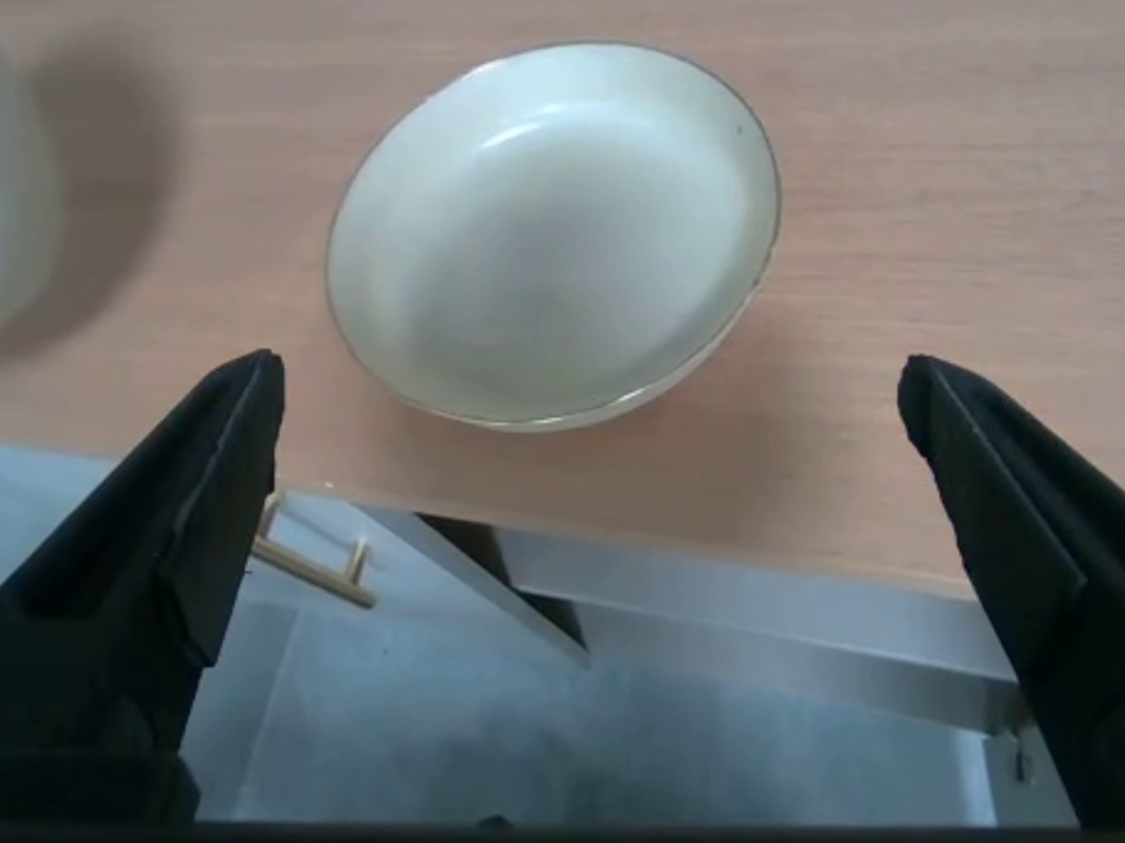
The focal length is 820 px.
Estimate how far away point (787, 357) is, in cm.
22.0
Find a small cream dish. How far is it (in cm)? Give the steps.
Location: (555, 233)
Edges: (398, 393), (714, 77)
Apparent size = sqrt((714 - 398)**2 + (393 - 77)**2) = 447 px
Real size ~ 13.2 cm
Distance from the camera = focal length * real size / apparent size = 820 * 13.2 / 447 = 24.2 cm
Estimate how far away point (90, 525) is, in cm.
8.2
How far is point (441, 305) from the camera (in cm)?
25.5
